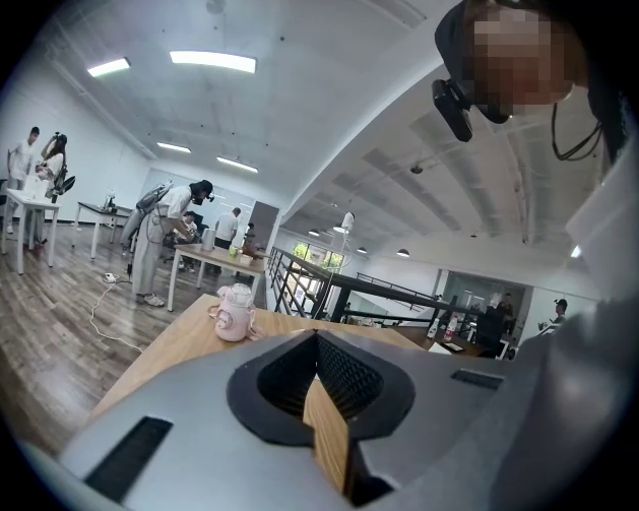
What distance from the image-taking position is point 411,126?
1.782 metres

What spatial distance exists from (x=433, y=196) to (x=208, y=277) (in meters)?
5.866

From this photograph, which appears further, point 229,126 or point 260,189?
point 260,189

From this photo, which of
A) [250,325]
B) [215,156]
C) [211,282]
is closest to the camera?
[250,325]

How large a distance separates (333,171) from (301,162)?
2.943 meters

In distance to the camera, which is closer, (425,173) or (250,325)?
(250,325)

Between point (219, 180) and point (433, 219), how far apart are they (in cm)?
716.9

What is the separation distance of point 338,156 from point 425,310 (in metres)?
5.277

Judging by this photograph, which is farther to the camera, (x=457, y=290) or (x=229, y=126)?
(x=457, y=290)

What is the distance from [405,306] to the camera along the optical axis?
4.979m

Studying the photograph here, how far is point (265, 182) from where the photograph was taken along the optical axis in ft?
15.445

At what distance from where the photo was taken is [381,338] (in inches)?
30.30

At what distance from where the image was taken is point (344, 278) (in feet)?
3.247

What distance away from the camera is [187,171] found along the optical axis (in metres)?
3.620

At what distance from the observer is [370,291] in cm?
103.1

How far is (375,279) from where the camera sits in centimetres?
603.0

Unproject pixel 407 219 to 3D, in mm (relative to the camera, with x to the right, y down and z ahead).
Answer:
(3201, -1289, 5054)

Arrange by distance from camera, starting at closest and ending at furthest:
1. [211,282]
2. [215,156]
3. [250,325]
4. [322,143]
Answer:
[250,325] < [211,282] < [322,143] < [215,156]

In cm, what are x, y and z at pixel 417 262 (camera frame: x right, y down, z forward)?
(367.8, 26.7, 523.6)

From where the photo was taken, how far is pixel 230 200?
4.312 m

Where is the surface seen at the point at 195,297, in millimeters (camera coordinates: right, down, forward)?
(-1824, 617, 1846)

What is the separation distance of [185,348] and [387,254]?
6.562 meters

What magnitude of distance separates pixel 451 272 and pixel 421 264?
47.84 inches
